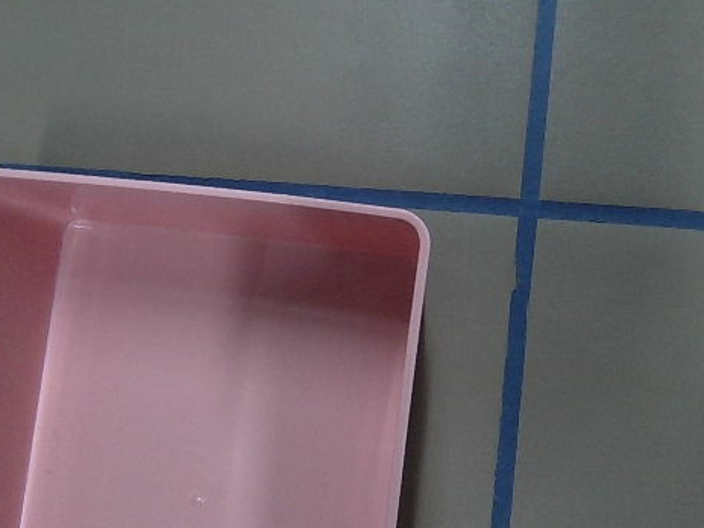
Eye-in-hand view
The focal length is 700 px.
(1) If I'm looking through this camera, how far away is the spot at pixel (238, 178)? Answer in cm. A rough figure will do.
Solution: ~42 cm.
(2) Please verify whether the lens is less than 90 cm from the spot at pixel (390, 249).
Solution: Yes.
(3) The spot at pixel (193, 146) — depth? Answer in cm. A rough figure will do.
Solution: ~43 cm.
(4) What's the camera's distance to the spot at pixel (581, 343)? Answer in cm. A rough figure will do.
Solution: ~38 cm.
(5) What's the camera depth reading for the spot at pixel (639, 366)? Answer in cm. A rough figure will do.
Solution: ~38 cm.
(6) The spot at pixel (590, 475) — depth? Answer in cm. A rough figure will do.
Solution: ~38 cm.
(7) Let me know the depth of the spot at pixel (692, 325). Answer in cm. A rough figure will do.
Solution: ~38 cm.
